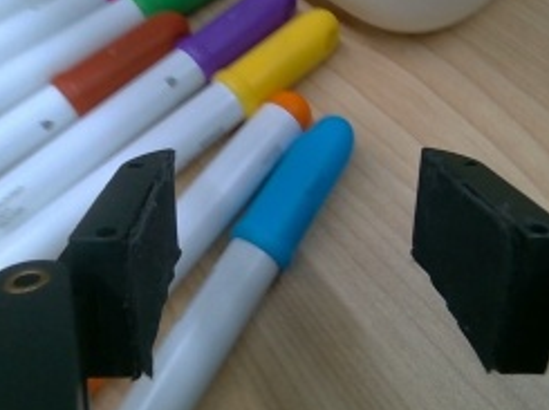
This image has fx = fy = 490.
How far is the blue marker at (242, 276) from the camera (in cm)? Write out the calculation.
Actual span ≈ 1.4 cm
Edge pixels: (218, 260), (263, 290)
Apparent span = sqrt((263 - 218)^2 + (290 - 260)^2) = 54 px
Distance from the camera = focal length * actual span / apparent span = 490 * 1.4 / 54 = 12.7 cm
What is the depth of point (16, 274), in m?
0.066
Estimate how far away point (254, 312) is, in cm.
12.9
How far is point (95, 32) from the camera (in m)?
0.157
